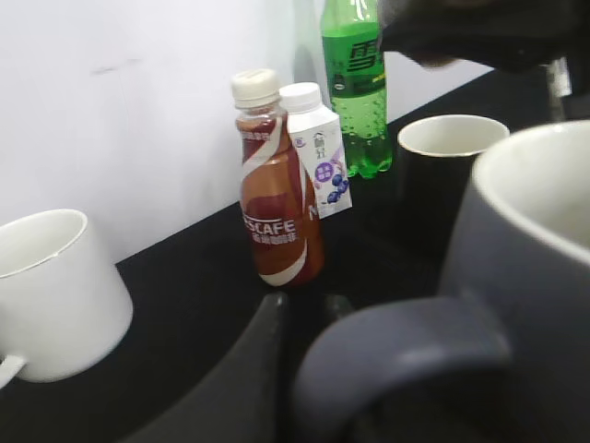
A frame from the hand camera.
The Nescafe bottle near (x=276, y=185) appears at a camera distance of 319 mm.
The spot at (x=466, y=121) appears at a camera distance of 358 mm.
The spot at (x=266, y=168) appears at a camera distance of 316 mm.
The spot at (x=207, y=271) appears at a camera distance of 388 mm.
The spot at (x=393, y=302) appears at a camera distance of 321 mm.
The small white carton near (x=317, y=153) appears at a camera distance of 413 mm.
